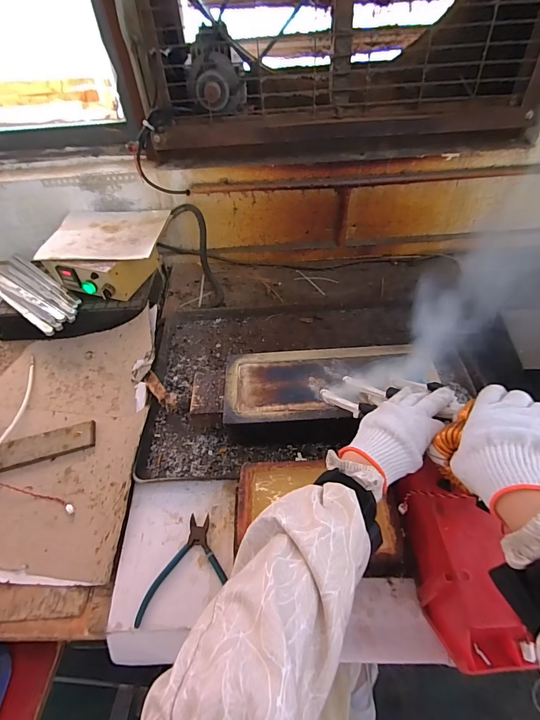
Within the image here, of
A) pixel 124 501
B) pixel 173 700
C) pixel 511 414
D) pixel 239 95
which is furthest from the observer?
pixel 239 95

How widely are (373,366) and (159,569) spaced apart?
16.85 inches

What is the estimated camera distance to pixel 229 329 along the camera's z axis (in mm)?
827

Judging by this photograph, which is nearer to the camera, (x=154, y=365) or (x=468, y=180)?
(x=154, y=365)

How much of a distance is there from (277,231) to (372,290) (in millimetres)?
293

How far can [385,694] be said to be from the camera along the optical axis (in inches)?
42.67

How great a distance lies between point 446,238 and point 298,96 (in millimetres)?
501

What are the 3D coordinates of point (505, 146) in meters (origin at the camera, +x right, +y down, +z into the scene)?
(0.534, -0.484, 0.858)

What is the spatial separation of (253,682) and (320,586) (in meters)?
0.08

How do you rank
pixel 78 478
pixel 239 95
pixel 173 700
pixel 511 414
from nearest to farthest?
1. pixel 173 700
2. pixel 511 414
3. pixel 78 478
4. pixel 239 95

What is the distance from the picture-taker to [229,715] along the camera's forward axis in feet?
0.64

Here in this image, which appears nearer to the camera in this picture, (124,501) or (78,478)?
(124,501)

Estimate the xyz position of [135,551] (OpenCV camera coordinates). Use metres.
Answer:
(-0.190, 0.271, 0.536)

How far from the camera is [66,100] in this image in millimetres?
836

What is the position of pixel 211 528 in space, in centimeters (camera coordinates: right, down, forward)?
(-8.4, 24.3, 54.7)

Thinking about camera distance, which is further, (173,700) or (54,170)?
(54,170)

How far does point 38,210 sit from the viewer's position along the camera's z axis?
3.060 ft

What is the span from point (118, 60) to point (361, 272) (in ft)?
2.25

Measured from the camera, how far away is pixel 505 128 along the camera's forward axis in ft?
2.65

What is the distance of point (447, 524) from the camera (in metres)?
0.42

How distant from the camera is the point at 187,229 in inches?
38.30

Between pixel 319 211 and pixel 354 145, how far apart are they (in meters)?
0.16

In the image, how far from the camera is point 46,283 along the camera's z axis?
2.908ft
